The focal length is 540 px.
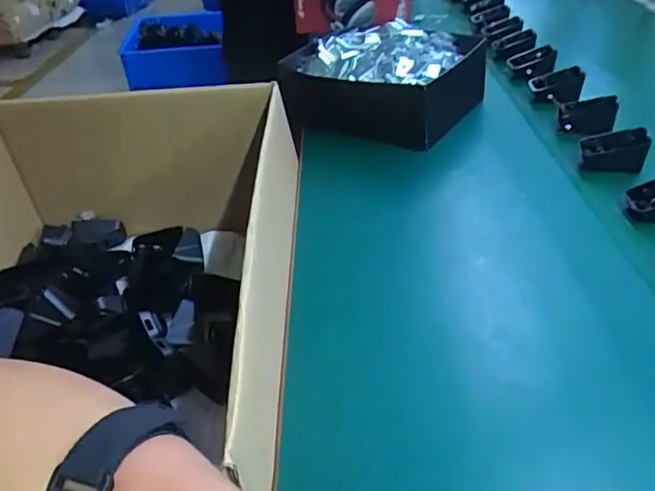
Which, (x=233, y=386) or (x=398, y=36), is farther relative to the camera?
(x=398, y=36)

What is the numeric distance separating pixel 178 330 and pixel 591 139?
0.519 metres

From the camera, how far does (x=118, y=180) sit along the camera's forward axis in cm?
77.2

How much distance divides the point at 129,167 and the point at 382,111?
0.356 metres

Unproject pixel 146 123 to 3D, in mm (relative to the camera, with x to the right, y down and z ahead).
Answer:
(-230, -155, 689)

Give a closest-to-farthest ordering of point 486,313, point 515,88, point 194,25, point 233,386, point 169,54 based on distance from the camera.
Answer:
point 233,386, point 486,313, point 515,88, point 169,54, point 194,25

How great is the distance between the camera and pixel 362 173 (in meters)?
0.674

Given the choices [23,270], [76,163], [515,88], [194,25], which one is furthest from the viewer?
[194,25]

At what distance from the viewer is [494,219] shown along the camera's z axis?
537mm

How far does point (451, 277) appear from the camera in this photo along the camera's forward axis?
0.495 m

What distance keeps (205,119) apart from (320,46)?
0.200m

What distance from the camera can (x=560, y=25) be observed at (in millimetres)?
1562

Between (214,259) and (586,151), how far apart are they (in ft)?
1.613

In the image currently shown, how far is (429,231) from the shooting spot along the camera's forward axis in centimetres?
56.0

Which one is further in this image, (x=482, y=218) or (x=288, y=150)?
(x=288, y=150)

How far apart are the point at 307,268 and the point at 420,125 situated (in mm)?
240

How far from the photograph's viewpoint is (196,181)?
77.1cm

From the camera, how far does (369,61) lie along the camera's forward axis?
73.1 centimetres

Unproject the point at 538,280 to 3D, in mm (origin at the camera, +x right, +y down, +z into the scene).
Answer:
(178, 30, 458)

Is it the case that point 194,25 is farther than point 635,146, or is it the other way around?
point 194,25

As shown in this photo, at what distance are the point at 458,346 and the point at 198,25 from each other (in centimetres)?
200.2

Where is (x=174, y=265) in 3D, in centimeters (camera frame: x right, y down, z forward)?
(-19.0, 2.5, 67.1)

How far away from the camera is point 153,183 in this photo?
777 millimetres
